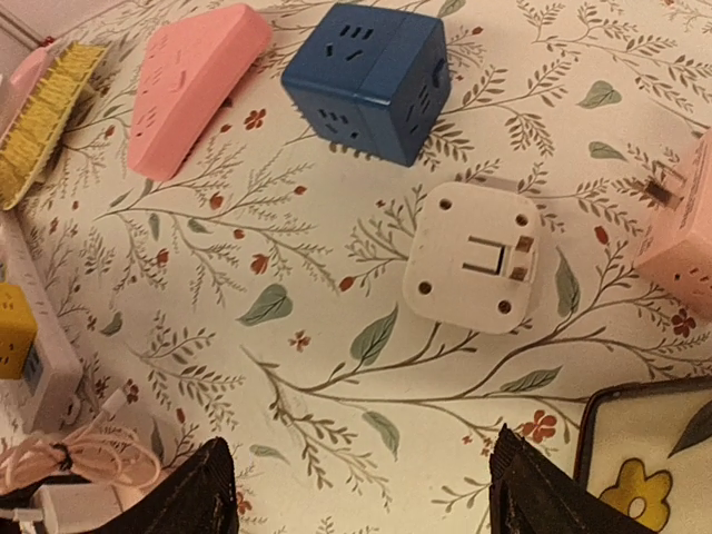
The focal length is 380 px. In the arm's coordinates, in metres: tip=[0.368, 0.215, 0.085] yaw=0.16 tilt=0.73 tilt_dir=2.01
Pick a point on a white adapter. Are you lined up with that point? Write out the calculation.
White adapter: pixel (471, 269)
Where the gripper would land if it went straight down: (403, 416)
Gap right in the picture ≈ 0.036 m
Gap up in the picture ≈ 0.064 m
Picture right, in the arm's axes = (cos(yaw), sin(yaw)) = (cos(0.16), sin(0.16)) = (0.987, 0.159)
Picture up, in the arm's axes = (-sin(yaw), cos(yaw)) = (-0.159, 0.987)
Move = gap right × picture right + gap up × picture up = 0.036 × (0.987, 0.159) + 0.064 × (-0.159, 0.987) = (0.025, 0.069) m
New position = tip + move = (0.368, 0.215) + (0.025, 0.069) = (0.393, 0.284) m
Distance to move = √(0.025² + 0.069²) = 0.073 m
Lined up (within 0.02 m)? 0.073 ≥ 0.02, so no
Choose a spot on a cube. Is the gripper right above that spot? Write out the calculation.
Cube: pixel (367, 78)
Where the gripper would land if it went straight down: (403, 416)
Gap right in the picture ≈ 0.002 m
Gap up in the picture ≈ 0.138 m
Picture right, in the arm's axes = (cos(yaw), sin(yaw)) = (cos(0.16), sin(0.16)) = (0.987, 0.159)
Picture up, in the arm's axes = (-sin(yaw), cos(yaw)) = (-0.159, 0.987)
Move = gap right × picture right + gap up × picture up = 0.002 × (0.987, 0.159) + 0.138 × (-0.159, 0.987) = (-0.020, 0.137) m
New position = tip + move = (0.368, 0.215) + (-0.020, 0.137) = (0.348, 0.352) m
Distance to move = √((-0.020)² + 0.137²) = 0.138 m
Lined up (within 0.02 m)? 0.138 ≥ 0.02, so no
